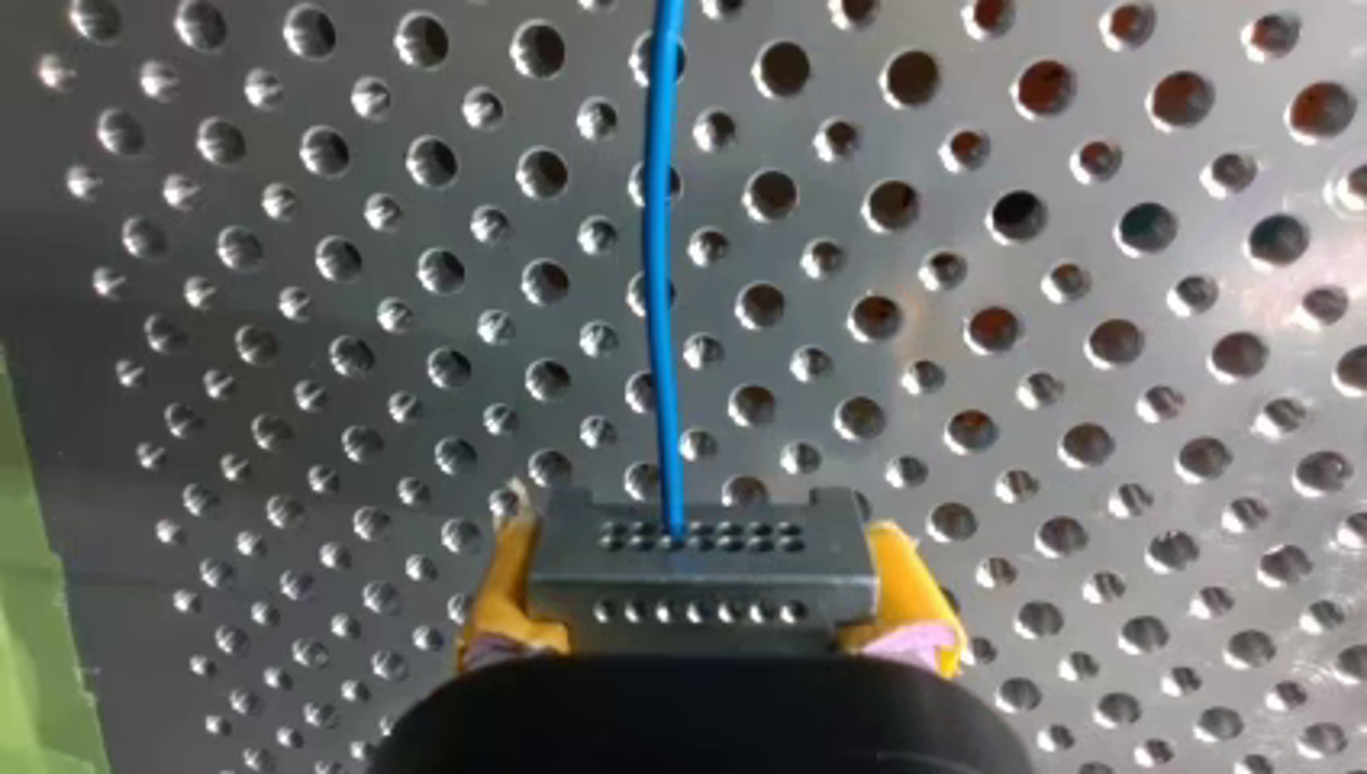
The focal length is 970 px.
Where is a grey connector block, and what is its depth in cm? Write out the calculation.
Location: (752, 588)
Endpoints: (529, 574), (871, 570)
Apparent span = sqrt((871 - 529)^2 + (574 - 570)^2) = 342 px
True span ≈ 3.7 cm
Depth = focal length * true span / apparent span = 970 * 3.7 / 342 = 10.5 cm
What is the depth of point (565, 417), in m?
0.191
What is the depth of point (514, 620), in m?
0.108
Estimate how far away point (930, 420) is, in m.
0.178
